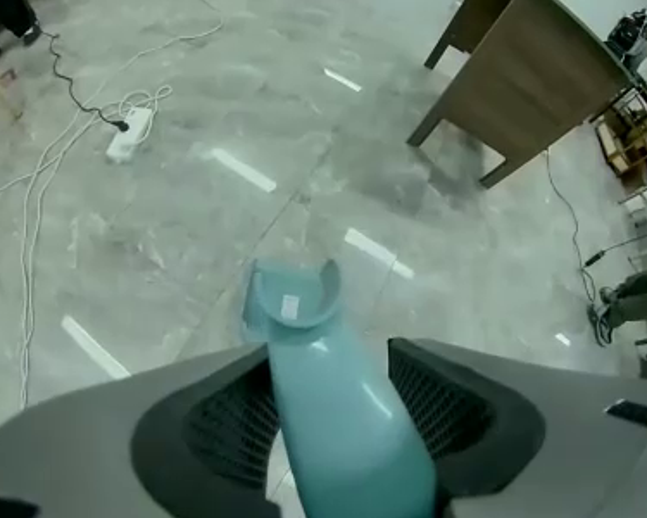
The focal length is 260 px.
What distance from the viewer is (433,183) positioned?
0.99 metres

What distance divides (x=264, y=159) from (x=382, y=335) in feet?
2.27

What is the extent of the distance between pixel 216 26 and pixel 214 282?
4.238 ft

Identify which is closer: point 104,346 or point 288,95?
point 104,346

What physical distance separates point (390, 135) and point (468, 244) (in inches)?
22.03

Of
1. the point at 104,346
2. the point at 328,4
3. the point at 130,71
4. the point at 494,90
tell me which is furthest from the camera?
the point at 328,4

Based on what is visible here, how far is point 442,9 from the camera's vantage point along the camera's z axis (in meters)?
1.19

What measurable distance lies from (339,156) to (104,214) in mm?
823

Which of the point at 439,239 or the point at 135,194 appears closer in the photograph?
the point at 135,194

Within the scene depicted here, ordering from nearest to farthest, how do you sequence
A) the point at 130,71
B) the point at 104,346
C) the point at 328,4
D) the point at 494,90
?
the point at 104,346 < the point at 494,90 < the point at 130,71 < the point at 328,4

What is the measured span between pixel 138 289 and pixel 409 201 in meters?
0.94

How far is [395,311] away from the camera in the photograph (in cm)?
81.1

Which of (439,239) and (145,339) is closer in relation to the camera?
(145,339)

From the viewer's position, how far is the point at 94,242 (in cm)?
64.2

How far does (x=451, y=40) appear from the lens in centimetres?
104.8

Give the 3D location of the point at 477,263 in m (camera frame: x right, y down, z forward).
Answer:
(0.601, 0.031, 0.938)

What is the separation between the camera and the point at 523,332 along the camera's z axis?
2.988ft

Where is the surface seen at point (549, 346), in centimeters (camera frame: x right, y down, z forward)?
(98.7, 42.4, 92.8)

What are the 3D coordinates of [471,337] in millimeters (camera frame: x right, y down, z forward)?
(521, 293, 849)

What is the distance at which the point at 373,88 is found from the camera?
107.0 cm

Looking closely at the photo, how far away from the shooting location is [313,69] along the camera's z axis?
1017 millimetres

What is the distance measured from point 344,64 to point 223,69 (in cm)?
59.6

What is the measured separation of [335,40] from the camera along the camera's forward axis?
1127mm
